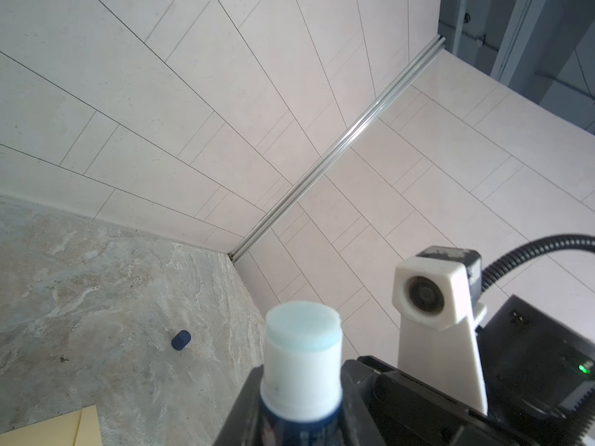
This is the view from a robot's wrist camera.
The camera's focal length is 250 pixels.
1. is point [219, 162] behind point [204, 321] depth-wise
yes
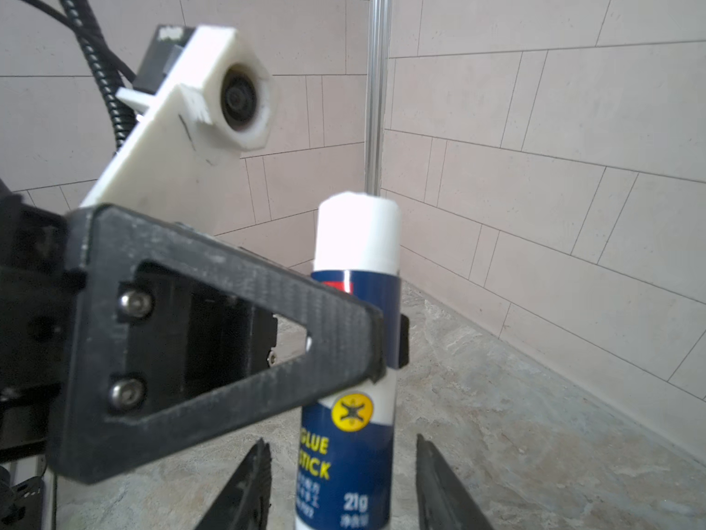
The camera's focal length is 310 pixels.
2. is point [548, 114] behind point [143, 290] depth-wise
yes
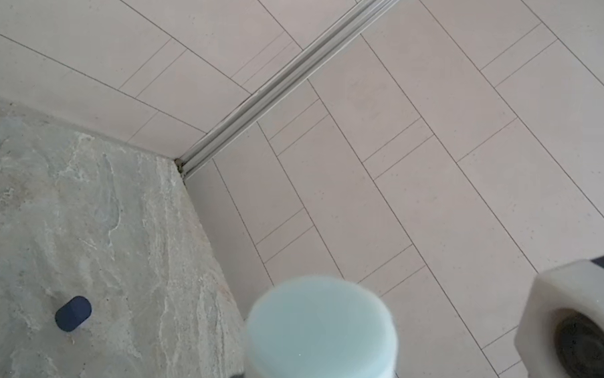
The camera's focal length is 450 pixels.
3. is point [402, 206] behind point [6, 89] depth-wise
yes
